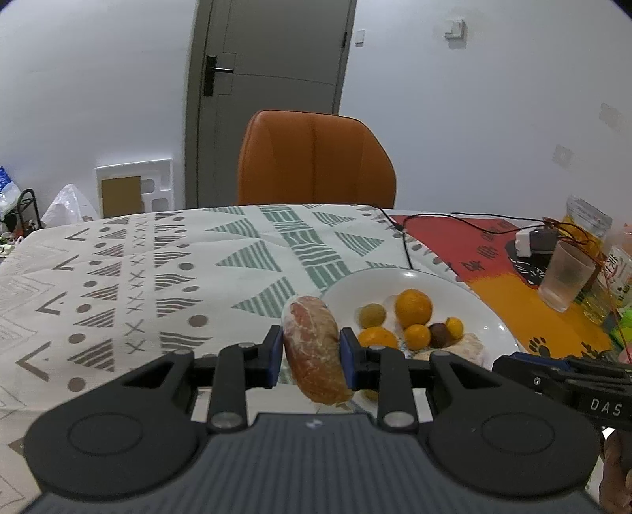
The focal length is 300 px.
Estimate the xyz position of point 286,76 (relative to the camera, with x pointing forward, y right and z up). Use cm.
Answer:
(141.6, -15.4, 105.4)

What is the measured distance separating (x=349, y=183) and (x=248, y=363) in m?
0.80

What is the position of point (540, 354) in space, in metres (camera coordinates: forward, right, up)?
(0.287, 0.298, -0.118)

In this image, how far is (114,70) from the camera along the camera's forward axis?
1010mm

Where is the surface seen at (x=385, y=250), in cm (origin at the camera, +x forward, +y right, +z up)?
(43.6, 10.9, 2.0)

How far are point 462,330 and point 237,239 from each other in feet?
1.01

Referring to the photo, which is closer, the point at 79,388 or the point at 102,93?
the point at 79,388

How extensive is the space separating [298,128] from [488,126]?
0.63m

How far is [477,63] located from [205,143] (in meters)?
1.38

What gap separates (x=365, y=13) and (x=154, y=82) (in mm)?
1225

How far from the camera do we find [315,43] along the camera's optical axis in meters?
1.35

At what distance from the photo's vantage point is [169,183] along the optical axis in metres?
1.47

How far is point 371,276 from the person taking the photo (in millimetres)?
308

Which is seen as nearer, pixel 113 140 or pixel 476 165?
pixel 476 165

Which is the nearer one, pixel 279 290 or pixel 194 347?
pixel 194 347

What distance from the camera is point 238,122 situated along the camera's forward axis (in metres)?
1.47

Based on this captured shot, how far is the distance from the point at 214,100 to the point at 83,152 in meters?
0.81

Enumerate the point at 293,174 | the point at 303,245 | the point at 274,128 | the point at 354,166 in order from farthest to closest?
the point at 354,166, the point at 293,174, the point at 274,128, the point at 303,245

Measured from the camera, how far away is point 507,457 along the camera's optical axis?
0.131ft

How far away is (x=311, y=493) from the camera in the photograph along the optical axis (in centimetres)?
3.9

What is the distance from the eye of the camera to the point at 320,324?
141mm

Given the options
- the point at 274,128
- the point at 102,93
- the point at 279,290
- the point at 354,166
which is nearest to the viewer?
the point at 279,290

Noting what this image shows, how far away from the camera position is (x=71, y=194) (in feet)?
3.65
